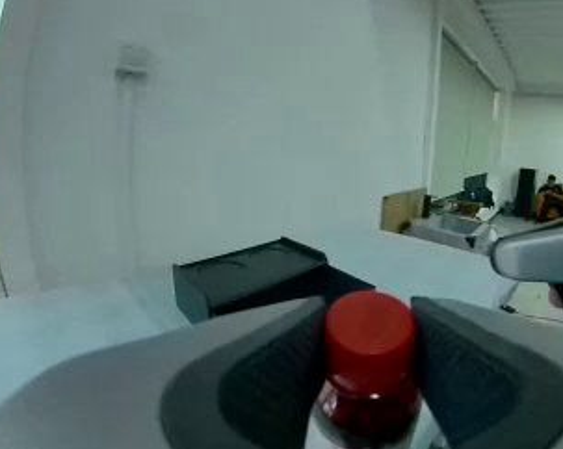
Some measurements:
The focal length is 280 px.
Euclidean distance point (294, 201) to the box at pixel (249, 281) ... 72.6 cm
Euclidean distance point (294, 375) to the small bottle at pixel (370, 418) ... 3.9 cm
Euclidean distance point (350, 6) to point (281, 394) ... 145.6 cm
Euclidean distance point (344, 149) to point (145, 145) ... 85.2 cm
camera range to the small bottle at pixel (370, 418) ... 10.4 cm
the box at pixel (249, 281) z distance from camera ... 47.1 cm
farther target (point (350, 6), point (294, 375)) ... point (350, 6)
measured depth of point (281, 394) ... 9.4 cm
